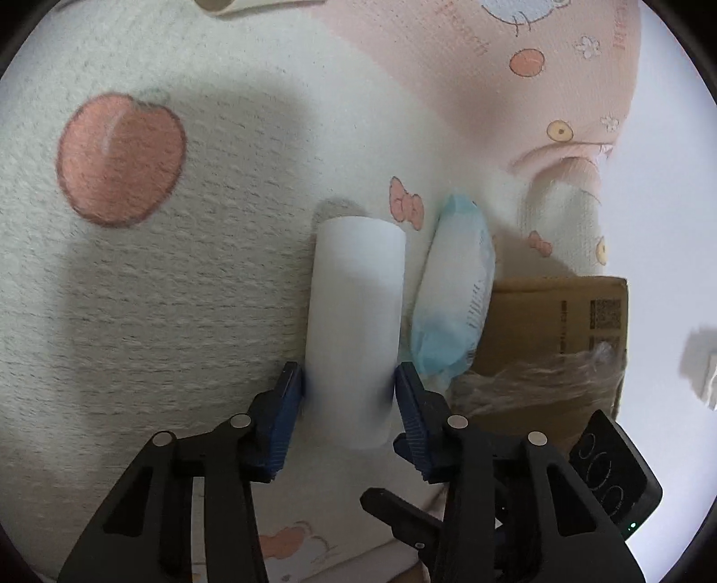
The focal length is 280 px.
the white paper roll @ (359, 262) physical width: 1.6 inches
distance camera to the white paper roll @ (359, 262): 4.3 inches
